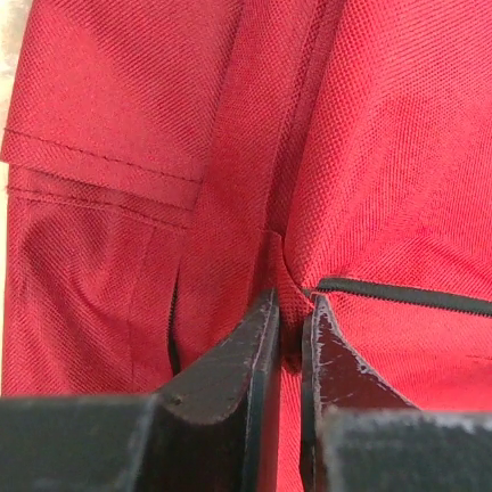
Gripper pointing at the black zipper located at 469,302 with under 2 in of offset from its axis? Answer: no
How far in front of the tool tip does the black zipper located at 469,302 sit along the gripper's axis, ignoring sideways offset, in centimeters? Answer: 1.3
